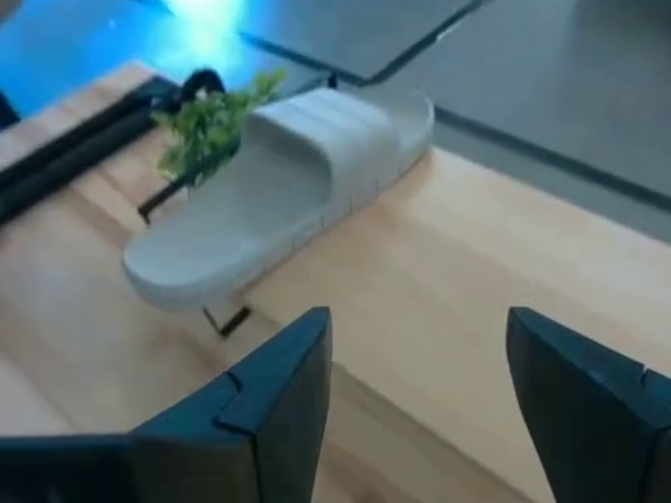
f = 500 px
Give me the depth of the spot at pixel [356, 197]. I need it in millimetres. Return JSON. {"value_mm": 361}
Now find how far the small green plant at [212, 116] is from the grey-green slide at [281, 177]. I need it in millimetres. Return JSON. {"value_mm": 159}
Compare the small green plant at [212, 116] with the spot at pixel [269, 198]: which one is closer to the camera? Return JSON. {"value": "spot at pixel [269, 198]"}
